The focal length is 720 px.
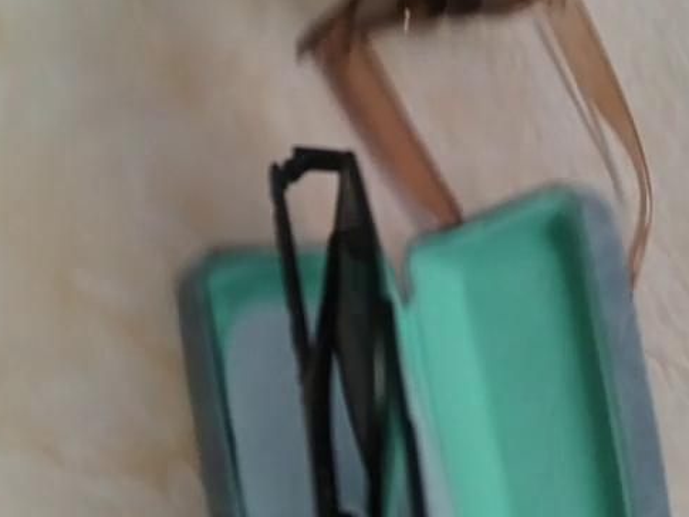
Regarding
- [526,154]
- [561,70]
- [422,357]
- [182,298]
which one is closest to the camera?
[182,298]

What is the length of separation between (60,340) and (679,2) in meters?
0.467

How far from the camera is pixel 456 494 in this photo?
0.201m

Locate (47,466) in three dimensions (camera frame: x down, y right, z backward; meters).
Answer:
(0.049, -0.071, -0.162)

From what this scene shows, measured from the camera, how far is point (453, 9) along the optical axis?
0.286 meters

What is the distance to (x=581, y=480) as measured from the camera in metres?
0.177

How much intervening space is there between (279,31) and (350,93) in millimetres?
34

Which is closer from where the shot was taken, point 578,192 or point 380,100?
point 578,192

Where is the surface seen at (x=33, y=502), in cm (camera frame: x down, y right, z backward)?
(5.7, -7.3, -15.8)

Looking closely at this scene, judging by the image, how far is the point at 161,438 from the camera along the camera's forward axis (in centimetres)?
18.1

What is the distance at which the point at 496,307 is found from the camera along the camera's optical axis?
20.6 centimetres

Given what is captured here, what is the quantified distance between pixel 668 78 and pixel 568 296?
29.7 centimetres

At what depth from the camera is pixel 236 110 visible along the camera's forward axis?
0.731 ft

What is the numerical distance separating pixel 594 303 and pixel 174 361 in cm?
10.8

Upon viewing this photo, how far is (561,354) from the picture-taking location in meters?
0.187

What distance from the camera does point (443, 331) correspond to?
213 millimetres

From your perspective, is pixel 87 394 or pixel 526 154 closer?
pixel 87 394

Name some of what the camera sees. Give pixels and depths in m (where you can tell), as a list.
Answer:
- case (529, 368): 0.197 m
- black sunglasses (341, 354)
